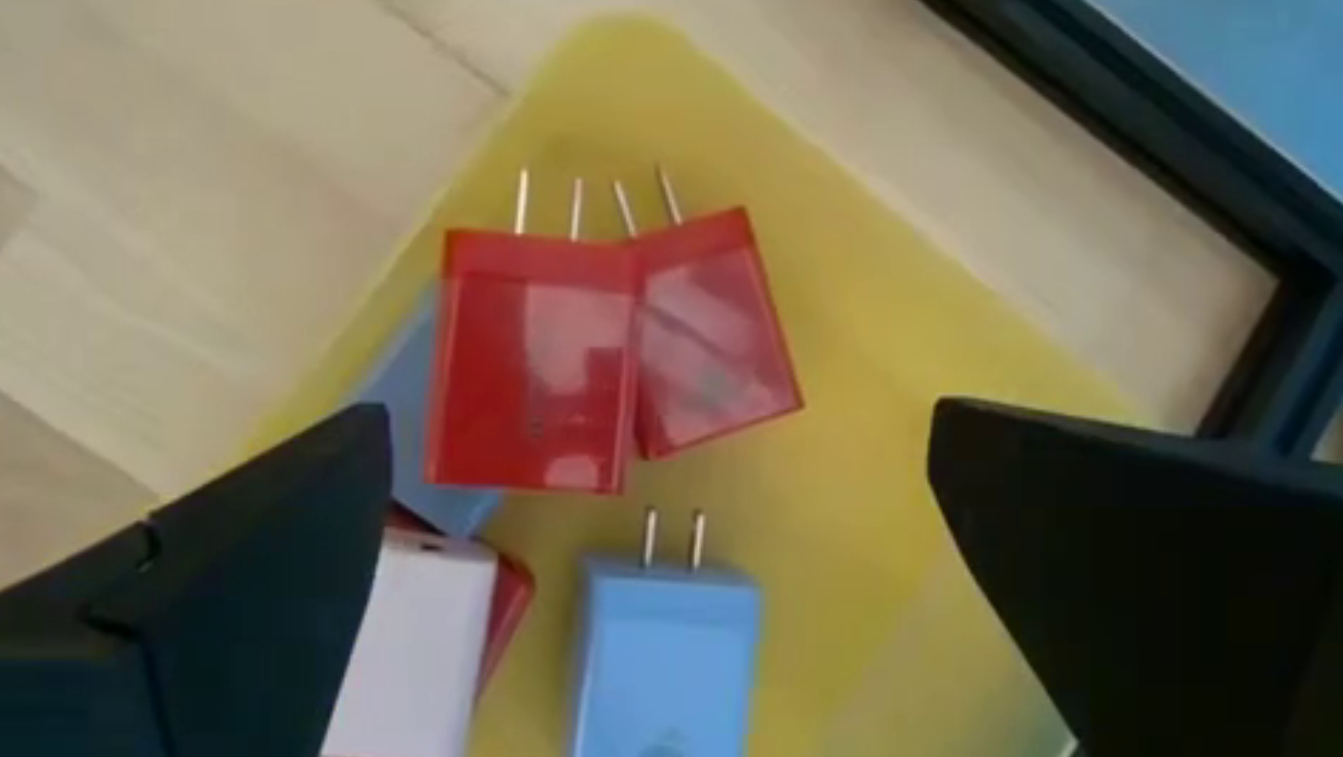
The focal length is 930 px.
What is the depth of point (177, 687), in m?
0.06
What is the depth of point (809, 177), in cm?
27.1
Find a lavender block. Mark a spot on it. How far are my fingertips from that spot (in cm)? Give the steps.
Where the fingertips would meet: at (673, 444), depth ≈ 10.9 cm
Lavender block: at (658, 661), depth ≈ 22.7 cm
Ahead = object depth − fingertip depth = 22.7 − 10.9 = 11.8 cm
Right of the fingertips ≈ 0.8 cm
Down from the fingertips ≈ 7.4 cm
Total distance = √(ahead² + right² + down²) = √(11.8² + 0.8² + 7.4²) = 14.0 cm
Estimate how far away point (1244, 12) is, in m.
0.31
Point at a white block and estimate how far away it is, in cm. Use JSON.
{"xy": [402, 650], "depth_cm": 19.4}
